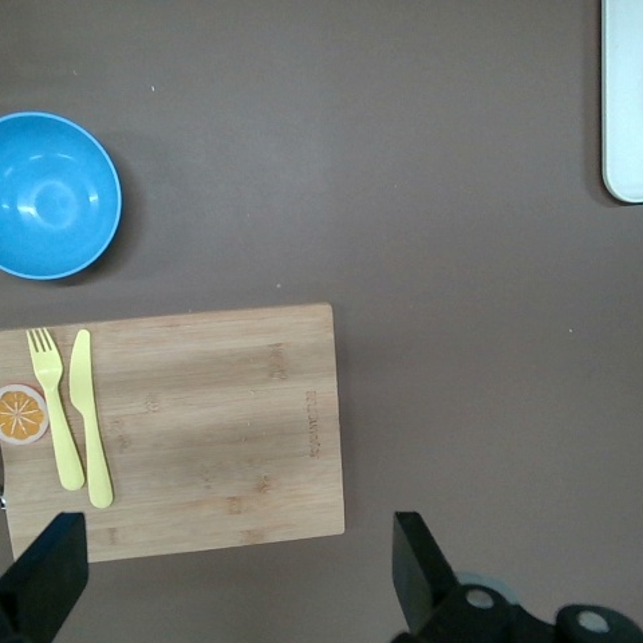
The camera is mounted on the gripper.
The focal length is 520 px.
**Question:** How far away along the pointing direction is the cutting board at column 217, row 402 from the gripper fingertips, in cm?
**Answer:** 33.3 cm

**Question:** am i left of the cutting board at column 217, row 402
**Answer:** no

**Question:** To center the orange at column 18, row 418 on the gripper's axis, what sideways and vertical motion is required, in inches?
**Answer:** left: 9.0 in; down: 2.0 in

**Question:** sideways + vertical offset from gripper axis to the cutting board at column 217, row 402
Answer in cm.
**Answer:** left: 4.4 cm; down: 3.9 cm

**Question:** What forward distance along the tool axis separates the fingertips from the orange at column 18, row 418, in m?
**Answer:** 0.312 m

